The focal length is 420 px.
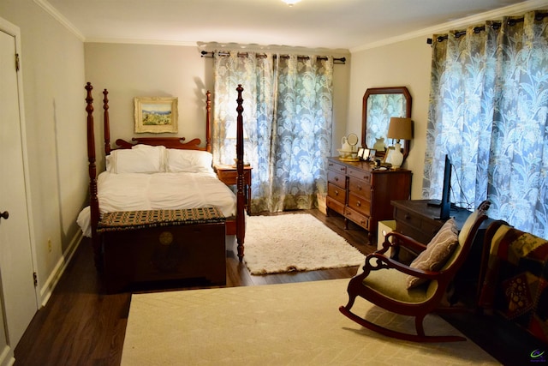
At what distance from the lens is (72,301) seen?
3365mm

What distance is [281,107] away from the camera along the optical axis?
6258 mm

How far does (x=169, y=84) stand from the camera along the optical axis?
5906 mm

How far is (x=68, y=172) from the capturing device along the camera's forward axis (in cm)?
444

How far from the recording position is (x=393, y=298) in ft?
9.20

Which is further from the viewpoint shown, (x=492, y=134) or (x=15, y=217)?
(x=492, y=134)

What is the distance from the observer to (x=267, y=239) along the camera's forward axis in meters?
4.96

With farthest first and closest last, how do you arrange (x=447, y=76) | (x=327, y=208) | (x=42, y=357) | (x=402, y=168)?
(x=327, y=208)
(x=402, y=168)
(x=447, y=76)
(x=42, y=357)

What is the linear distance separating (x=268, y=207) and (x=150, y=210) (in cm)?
277

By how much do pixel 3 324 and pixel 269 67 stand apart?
4665mm

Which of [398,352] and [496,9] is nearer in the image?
[398,352]

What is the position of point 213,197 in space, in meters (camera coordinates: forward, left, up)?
(4.20, 0.61, -0.15)

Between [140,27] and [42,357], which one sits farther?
[140,27]

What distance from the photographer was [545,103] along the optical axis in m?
3.25

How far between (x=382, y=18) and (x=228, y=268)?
2897 mm

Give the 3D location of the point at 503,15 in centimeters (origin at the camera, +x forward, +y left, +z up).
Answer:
(364, -199, 146)

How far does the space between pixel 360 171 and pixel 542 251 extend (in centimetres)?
274

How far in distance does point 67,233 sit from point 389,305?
323 centimetres

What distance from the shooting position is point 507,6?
353 cm

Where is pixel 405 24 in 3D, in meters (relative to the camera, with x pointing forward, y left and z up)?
(4.39, -1.38, 1.66)

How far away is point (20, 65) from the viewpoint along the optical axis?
2928 millimetres

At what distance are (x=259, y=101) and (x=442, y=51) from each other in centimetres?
267

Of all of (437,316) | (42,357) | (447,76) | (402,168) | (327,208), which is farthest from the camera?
(327,208)
